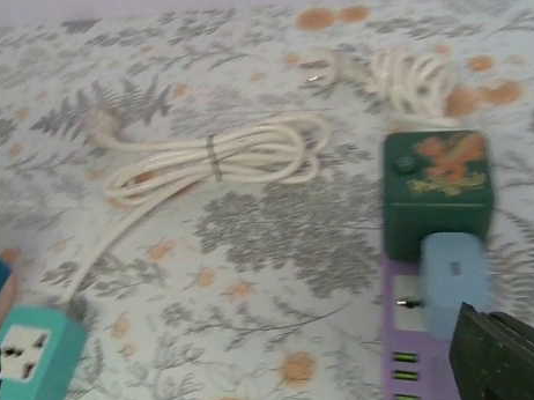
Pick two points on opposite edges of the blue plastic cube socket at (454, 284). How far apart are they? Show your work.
True size ≈ 3.0 cm
Endpoints: (425, 288), (488, 281)
Size in pixels = sqrt((488 - 425)^2 + (288 - 281)^2) = 63 px
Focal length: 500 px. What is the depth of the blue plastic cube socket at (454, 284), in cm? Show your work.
Distance = focal length * true size / size in pixels = 500 * 3.0 / 63 = 23.8 cm
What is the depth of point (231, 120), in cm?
45.9
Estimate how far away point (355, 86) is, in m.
0.450
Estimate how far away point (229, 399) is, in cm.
30.3
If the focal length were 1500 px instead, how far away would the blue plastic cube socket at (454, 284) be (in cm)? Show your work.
Distance = focal length * true size / size in pixels = 1500 * 3.0 / 63 = 71.4 cm
